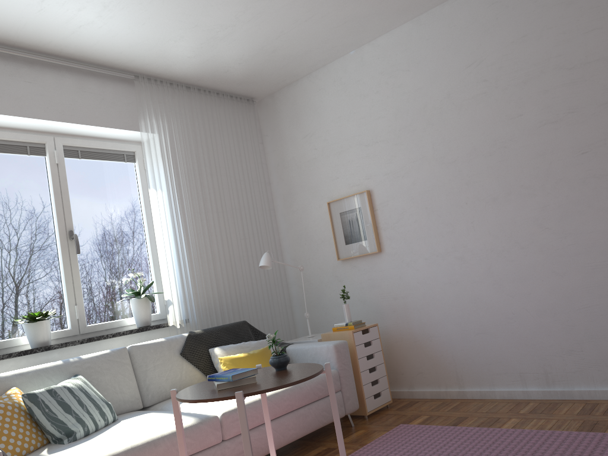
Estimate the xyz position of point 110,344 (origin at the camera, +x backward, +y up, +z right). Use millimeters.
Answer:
(-3636, -738, -1335)

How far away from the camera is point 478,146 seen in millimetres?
3775

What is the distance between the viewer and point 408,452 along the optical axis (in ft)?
9.63

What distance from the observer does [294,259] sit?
4.98 meters

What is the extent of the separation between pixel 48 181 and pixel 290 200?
82.2 inches

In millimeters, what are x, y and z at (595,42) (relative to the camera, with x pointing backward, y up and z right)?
(-3264, 1207, 1809)

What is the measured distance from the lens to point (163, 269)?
13.1ft

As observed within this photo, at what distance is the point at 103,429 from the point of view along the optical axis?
9.01 ft

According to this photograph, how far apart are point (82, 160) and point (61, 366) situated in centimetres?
168

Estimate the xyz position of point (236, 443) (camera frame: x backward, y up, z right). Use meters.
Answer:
(-2.86, -1.12, -0.37)

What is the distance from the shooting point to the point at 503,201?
3675mm

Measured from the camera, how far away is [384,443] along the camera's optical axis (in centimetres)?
316

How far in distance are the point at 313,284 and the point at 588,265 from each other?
2292 mm

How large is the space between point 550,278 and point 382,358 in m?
1.36

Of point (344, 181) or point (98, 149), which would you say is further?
point (344, 181)

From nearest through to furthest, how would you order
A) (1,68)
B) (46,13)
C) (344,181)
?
(46,13), (1,68), (344,181)

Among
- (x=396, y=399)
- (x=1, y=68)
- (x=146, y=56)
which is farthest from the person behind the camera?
(x=396, y=399)

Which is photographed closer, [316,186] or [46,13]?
[46,13]

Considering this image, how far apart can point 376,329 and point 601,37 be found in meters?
2.47

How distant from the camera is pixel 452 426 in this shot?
10.9 ft

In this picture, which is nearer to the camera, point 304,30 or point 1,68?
point 1,68

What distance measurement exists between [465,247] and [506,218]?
0.37m

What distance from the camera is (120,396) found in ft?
10.4
